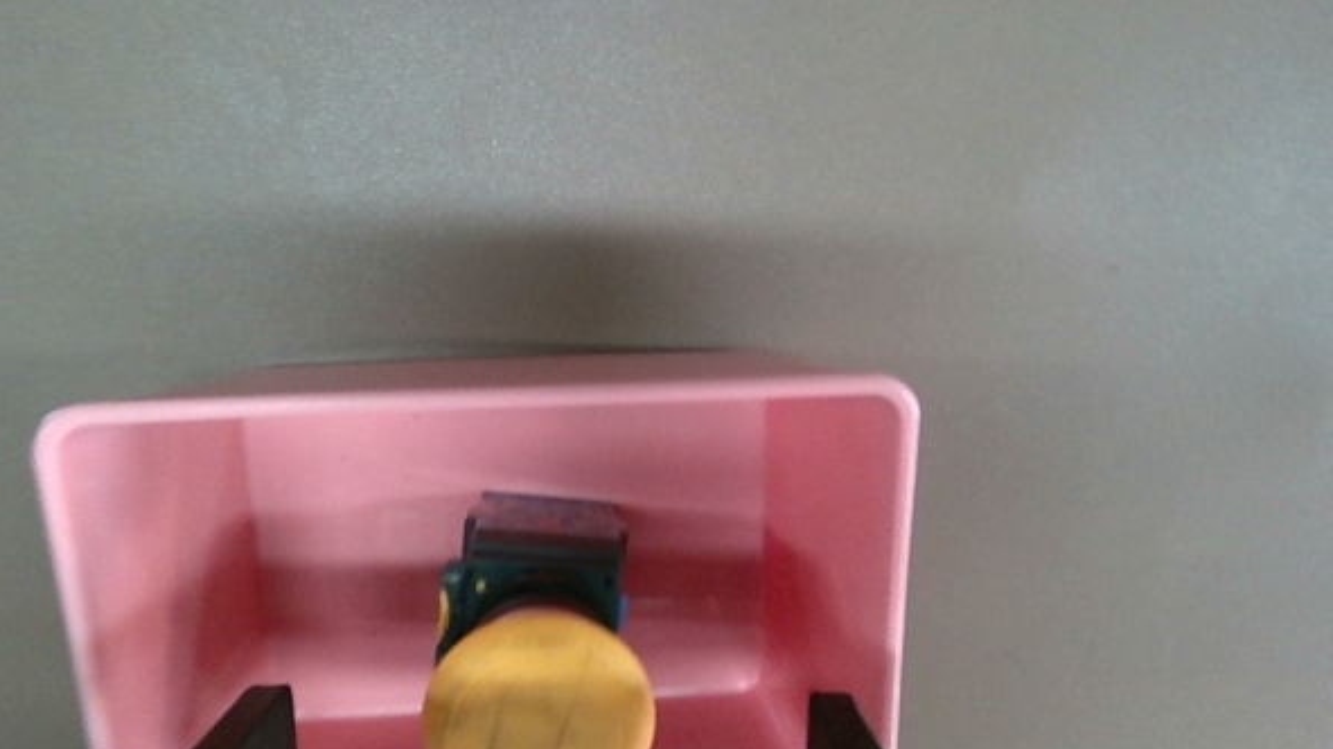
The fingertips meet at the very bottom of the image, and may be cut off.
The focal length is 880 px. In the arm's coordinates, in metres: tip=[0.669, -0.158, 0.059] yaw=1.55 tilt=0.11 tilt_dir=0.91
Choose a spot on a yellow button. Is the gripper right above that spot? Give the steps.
Yellow button: at (537, 714)
Going straight down, the gripper lands at: (559, 713)
Offset right in the picture ≈ -0.004 m
Offset up in the picture ≈ 0.012 m
Picture right, in the arm's axes = (cos(yaw), sin(yaw)) = (cos(1.55), sin(1.55)) = (0.021, 1.000)
Picture up, in the arm's axes = (-sin(yaw), cos(yaw)) = (-1.000, 0.021)
Move = offset right * picture right + offset up * picture up = -0.004 * (0.021, 1.000) + 0.012 * (-1.000, 0.021) = (-0.012, -0.004) m
New position = tip + move = (0.669, -0.158) + (-0.012, -0.004) = (0.657, -0.162) m
Length of the move = sqrt((-0.012)^2 + (-0.004)^2) = 0.013 m
Lined up (within 0.02 m)? 0.013 < 0.02, so yes
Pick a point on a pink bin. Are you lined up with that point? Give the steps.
Pink bin: at (104, 574)
Going straight down, the gripper lands at: (559, 713)
Offset right in the picture ≈ -0.076 m
Offset up in the picture ≈ 0.033 m
Picture right, in the arm's axes = (cos(yaw), sin(yaw)) = (cos(1.55), sin(1.55)) = (0.021, 1.000)
Picture up, in the arm's axes = (-sin(yaw), cos(yaw)) = (-1.000, 0.021)
Move = offset right * picture right + offset up * picture up = -0.076 * (0.021, 1.000) + 0.033 * (-1.000, 0.021) = (-0.035, -0.075) m
New position = tip + move = (0.669, -0.158) + (-0.035, -0.075) = (0.634, -0.233) m
Length of the move = sqrt((-0.035)^2 + (-0.075)^2) = 0.083 m
Lined up (within 0.02 m)? 0.083 >= 0.02, so no
